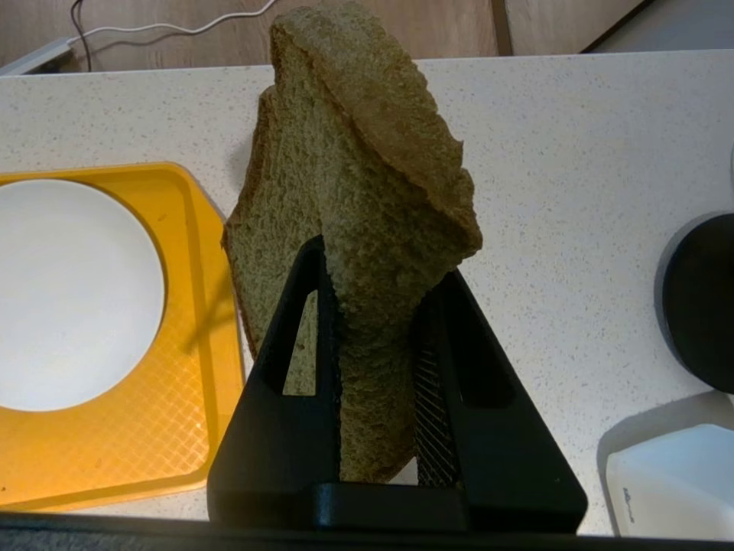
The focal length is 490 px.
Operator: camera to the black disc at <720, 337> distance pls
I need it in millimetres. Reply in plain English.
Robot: The z-distance from the camera to the black disc at <720, 337> is 547 millimetres.
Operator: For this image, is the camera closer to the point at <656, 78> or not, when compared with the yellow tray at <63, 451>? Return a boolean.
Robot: false
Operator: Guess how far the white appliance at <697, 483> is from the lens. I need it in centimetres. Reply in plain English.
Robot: The white appliance at <697, 483> appears at a camera distance of 42.5 centimetres.
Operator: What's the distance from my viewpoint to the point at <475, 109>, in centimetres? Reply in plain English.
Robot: The distance between the lens and the point at <475, 109> is 52.0 centimetres.
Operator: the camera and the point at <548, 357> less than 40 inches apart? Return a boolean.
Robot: true
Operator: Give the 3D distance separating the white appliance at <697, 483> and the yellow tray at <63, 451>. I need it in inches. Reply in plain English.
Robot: Between the white appliance at <697, 483> and the yellow tray at <63, 451>, the distance is 21.3 inches.
